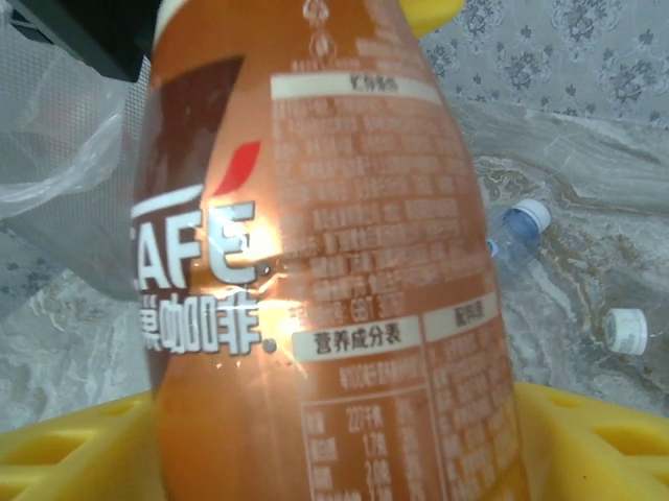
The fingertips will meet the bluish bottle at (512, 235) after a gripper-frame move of 16.2 centimeters to the right, 7.4 centimeters down and 27.3 centimeters forward.
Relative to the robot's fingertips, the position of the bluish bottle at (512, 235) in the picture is higher.
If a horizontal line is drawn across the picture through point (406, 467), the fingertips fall above it.
